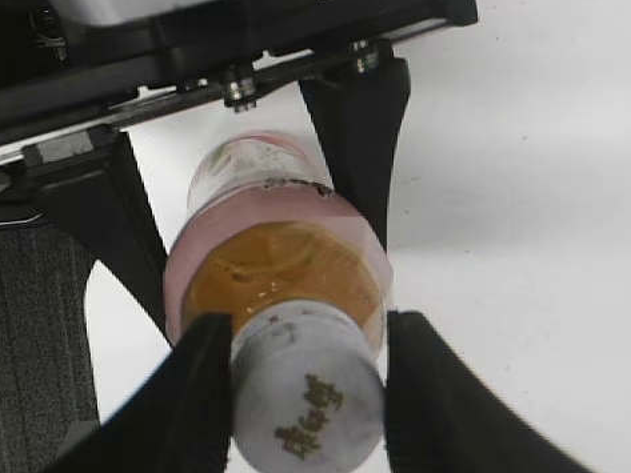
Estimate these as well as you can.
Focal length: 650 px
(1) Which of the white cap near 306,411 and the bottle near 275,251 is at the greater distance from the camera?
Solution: the bottle
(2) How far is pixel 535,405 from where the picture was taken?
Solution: 381 millimeters
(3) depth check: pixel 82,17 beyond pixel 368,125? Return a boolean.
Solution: false
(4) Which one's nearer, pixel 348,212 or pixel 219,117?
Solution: pixel 348,212
